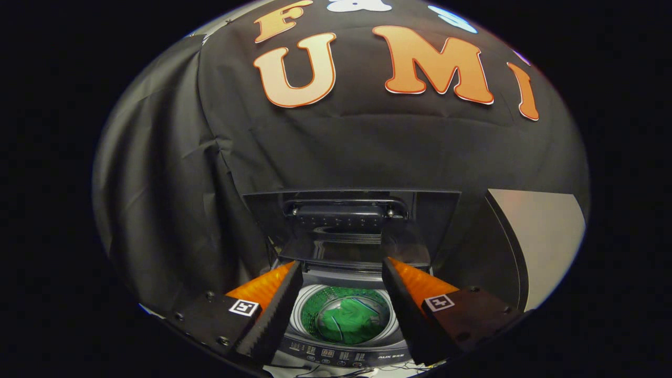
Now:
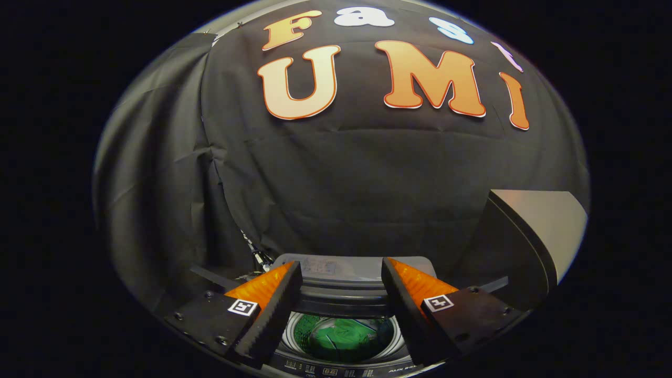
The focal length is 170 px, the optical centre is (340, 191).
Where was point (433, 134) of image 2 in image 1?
[438, 120]
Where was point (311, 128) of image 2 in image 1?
[313, 115]
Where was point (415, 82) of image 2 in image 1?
[417, 67]
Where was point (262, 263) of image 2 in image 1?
[274, 244]
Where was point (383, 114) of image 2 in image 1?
[385, 99]
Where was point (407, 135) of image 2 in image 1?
[410, 120]
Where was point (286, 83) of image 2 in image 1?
[283, 73]
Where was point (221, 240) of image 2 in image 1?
[234, 226]
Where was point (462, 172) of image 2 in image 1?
[467, 158]
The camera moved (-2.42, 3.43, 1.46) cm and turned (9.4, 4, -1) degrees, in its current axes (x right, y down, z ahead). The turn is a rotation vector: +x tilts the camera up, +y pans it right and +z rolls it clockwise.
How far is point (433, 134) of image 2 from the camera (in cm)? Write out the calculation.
Same point in image 1: (438, 120)
Lens distortion: too large to triangulate
Depth by eye ≈ 45.0 cm
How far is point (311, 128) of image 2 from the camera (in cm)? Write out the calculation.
Same point in image 1: (313, 115)
Lens distortion: too large to triangulate
Depth by eye ≈ 52.3 cm
